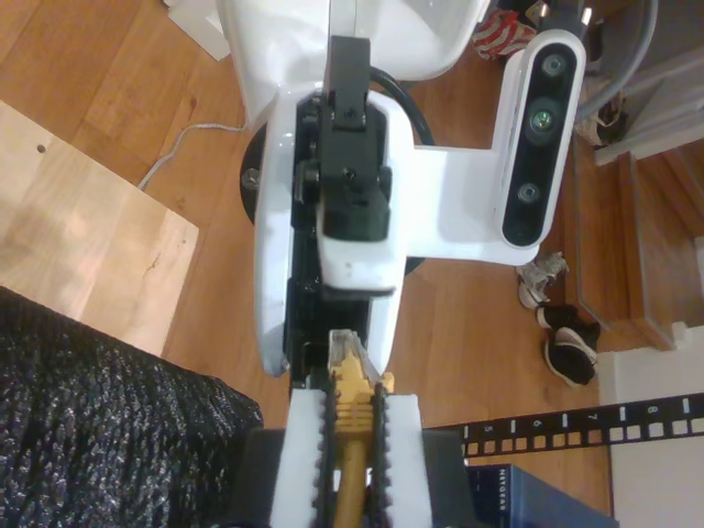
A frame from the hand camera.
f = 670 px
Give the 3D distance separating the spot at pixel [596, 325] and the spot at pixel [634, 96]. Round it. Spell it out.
Five feet
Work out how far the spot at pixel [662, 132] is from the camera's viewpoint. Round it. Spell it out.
Twelve feet
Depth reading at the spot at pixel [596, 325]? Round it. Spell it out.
Ten feet
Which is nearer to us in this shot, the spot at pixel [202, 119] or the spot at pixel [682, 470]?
The spot at pixel [202, 119]
